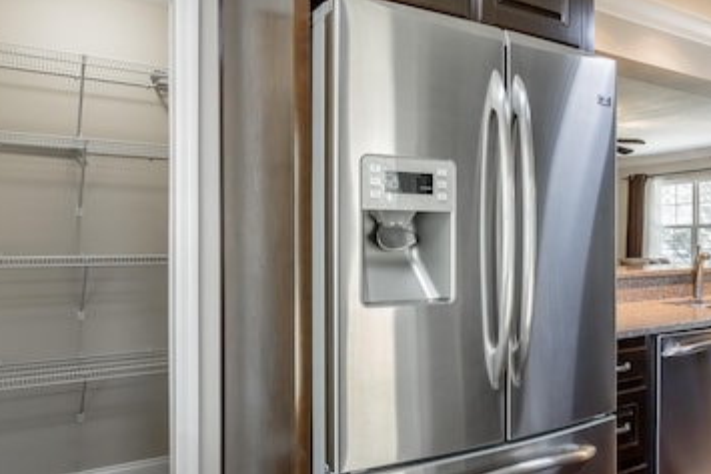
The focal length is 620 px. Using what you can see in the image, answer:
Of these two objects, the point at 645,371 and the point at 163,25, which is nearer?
the point at 645,371

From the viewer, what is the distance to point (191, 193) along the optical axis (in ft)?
7.15

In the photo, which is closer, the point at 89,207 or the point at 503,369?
the point at 503,369

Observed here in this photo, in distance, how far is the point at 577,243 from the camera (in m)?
1.72

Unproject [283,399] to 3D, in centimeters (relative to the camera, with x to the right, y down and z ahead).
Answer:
(-17, 41, 160)

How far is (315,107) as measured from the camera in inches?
60.7

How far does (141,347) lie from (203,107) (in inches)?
70.1

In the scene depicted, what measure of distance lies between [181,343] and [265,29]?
1056mm

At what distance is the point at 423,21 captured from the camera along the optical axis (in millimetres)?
1539

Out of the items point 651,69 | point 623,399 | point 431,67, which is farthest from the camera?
point 651,69

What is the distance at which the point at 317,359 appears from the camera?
1527 mm

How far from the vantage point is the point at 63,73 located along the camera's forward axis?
3352 mm

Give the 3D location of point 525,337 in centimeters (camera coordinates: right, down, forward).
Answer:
(46, 27, 161)

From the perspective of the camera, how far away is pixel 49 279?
3.38 meters

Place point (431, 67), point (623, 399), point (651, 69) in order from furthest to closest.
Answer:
1. point (651, 69)
2. point (623, 399)
3. point (431, 67)

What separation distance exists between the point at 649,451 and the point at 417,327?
137cm

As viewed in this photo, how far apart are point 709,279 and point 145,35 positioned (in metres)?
3.55

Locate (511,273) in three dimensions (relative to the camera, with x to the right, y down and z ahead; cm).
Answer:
(42, 10, 159)

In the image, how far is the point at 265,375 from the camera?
1.75 meters

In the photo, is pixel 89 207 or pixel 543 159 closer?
pixel 543 159

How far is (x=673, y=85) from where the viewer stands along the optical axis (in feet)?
11.2

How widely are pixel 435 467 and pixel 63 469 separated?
8.20ft

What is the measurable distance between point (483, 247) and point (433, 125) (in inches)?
13.2
